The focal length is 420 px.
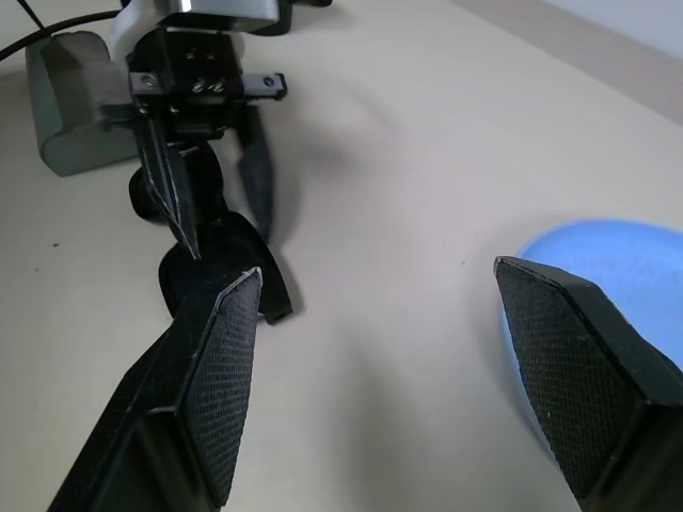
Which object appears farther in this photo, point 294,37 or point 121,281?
point 294,37

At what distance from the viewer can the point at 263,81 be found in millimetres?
205

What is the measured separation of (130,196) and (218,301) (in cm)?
18.0

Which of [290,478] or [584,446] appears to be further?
[290,478]

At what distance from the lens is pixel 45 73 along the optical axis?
9.86 inches

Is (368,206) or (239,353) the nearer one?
(239,353)

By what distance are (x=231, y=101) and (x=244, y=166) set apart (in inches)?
2.18

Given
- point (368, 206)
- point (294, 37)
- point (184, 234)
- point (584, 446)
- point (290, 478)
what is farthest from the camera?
point (294, 37)

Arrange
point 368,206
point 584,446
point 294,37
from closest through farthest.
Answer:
1. point 584,446
2. point 368,206
3. point 294,37

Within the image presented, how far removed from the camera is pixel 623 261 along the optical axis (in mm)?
231

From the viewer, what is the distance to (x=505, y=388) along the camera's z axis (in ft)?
0.60

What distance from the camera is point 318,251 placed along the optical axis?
22.2 centimetres

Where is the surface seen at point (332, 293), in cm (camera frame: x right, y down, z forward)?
(-0.2, 1.9, 20.5)

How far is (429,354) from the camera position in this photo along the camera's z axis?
18.9cm

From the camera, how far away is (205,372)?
67 mm

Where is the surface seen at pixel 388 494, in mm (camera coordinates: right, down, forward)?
(19, 85, 149)

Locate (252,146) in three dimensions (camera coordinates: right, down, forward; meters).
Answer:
(-0.052, -0.068, 0.263)

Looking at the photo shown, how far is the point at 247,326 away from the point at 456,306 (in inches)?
5.62

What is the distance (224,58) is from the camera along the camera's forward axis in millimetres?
187

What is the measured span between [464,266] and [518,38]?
0.37 m

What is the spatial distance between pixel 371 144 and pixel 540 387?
0.23m

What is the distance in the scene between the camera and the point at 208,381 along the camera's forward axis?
0.223ft
